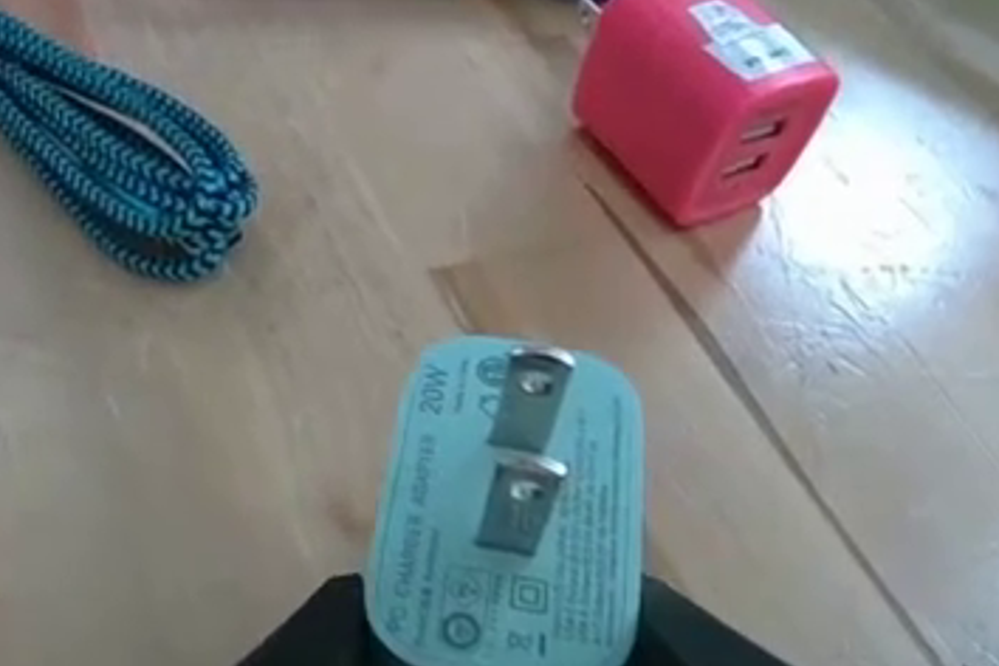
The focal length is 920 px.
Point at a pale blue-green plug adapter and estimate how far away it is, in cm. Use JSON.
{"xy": [512, 515], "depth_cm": 9.7}
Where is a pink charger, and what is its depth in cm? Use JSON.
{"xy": [706, 88], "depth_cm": 17.4}
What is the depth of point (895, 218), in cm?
20.8
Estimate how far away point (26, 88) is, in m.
0.17
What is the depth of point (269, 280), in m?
0.17
